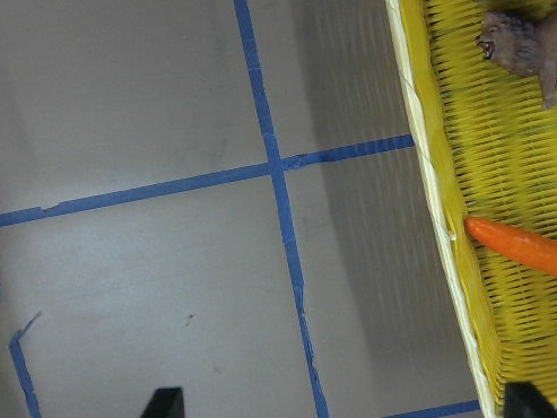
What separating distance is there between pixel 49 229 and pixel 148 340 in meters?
0.121

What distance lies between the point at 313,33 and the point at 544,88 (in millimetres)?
170

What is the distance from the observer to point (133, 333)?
0.444m

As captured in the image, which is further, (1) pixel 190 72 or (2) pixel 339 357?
(2) pixel 339 357

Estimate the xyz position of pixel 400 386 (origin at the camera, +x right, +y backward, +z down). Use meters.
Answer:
(0.105, -0.446, 0.153)

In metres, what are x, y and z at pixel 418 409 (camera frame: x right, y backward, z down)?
(0.121, -0.449, 0.174)

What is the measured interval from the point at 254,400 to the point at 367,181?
21.1 cm

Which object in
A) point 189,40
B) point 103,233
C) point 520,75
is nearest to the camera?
point 520,75

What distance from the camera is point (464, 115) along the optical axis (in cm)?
39.5

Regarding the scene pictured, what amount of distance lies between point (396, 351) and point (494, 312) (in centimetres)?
8.7

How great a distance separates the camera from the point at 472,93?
392 millimetres

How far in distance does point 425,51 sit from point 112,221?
0.895 ft

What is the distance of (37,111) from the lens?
410mm

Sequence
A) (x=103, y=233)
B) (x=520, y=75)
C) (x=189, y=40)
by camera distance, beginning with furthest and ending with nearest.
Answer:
1. (x=103, y=233)
2. (x=189, y=40)
3. (x=520, y=75)

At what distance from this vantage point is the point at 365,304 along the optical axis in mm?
432

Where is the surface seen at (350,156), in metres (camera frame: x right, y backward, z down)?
(0.057, -0.409, -0.041)

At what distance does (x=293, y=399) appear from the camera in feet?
1.479

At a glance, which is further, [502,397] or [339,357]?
[339,357]

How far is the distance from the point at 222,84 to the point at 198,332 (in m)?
0.204

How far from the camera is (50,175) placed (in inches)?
16.52

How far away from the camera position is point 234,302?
435 mm

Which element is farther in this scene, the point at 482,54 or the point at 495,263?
the point at 495,263

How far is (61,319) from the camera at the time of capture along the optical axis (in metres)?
0.444
